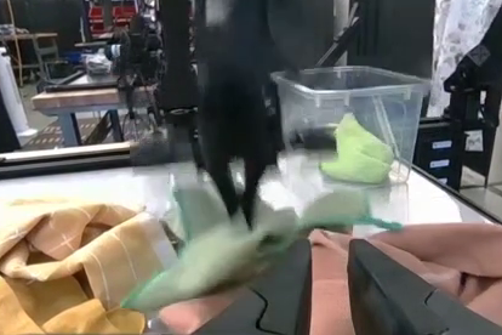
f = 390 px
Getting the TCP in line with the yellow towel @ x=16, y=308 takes 23.9 cm to the left and 14.3 cm down.
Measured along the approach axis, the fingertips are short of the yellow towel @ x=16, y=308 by 16.6 cm.
